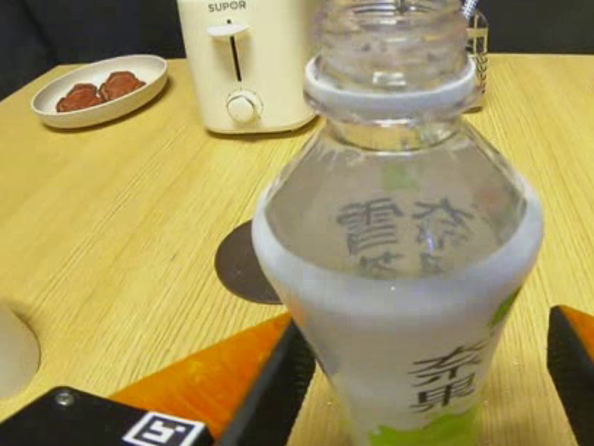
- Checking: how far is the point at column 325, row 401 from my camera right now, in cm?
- 22.4cm
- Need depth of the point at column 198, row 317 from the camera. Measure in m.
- 0.283m
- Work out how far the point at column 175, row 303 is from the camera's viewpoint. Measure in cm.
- 29.3cm
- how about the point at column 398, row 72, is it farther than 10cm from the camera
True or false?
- false
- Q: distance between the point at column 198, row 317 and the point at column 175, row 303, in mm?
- 20mm
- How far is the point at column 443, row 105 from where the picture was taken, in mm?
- 76mm
